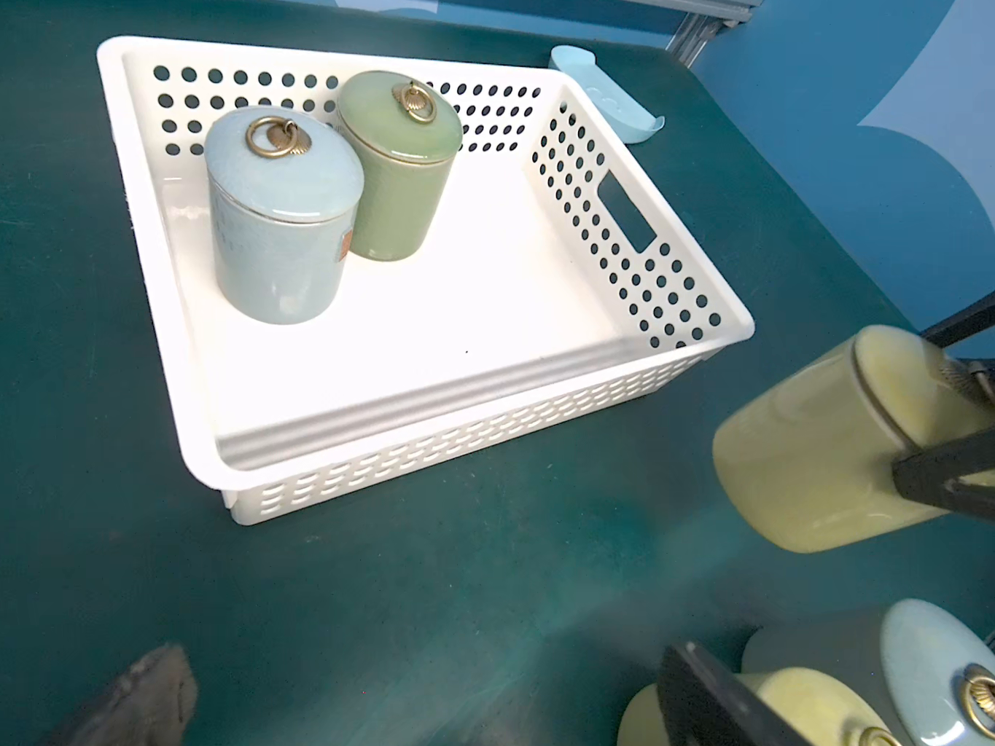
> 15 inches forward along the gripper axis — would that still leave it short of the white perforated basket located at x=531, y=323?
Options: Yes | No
No
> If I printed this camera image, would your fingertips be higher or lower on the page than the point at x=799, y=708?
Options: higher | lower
higher
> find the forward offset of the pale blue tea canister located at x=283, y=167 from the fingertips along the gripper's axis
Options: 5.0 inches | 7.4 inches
7.4 inches
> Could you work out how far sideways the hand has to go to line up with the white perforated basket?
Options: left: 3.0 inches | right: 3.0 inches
right: 3.0 inches
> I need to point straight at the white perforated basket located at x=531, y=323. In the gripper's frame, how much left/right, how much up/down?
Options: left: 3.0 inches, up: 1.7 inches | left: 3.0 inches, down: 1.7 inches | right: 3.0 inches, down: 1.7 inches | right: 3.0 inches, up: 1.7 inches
right: 3.0 inches, down: 1.7 inches
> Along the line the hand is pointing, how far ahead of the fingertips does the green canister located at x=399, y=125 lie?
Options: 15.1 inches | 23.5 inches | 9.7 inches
9.7 inches
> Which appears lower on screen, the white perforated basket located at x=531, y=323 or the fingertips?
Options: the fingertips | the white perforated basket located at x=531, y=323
the fingertips
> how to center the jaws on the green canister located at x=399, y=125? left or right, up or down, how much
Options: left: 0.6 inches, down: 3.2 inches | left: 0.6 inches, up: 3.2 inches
left: 0.6 inches, up: 3.2 inches
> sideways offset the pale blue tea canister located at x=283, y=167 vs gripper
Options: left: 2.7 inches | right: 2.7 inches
left: 2.7 inches
